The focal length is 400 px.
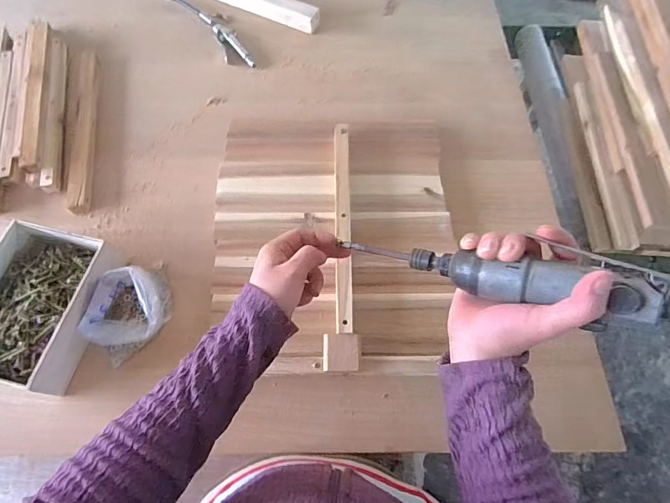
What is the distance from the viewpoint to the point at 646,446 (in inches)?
50.15

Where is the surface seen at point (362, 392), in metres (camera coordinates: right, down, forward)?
(0.035, 0.179, 0.509)

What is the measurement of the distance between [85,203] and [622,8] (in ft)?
3.036

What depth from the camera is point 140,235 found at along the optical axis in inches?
23.47

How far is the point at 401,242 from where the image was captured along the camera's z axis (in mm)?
588

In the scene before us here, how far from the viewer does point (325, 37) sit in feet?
2.588

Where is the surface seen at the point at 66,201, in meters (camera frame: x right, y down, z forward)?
(-0.414, -0.077, 0.608)

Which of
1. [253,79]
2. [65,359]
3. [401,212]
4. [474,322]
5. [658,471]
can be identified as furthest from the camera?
[658,471]

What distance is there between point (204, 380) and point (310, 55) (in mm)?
656

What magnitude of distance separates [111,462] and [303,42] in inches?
29.50

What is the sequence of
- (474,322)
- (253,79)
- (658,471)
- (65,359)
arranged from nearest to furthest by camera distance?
1. (474,322)
2. (65,359)
3. (253,79)
4. (658,471)

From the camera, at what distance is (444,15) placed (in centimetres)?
84.1

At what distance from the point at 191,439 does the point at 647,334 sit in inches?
62.13

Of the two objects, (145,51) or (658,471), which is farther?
(658,471)

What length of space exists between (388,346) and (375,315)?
0.139ft

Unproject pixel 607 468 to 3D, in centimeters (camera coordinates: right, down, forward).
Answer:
(81.8, 65.3, 123.8)

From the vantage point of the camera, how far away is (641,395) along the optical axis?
1.334 meters

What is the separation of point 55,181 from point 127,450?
0.496 metres

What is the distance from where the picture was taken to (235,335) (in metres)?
0.338

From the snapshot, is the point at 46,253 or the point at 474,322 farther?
the point at 46,253

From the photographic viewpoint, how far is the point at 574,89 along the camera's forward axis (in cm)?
79.3

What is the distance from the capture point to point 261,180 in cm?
63.1
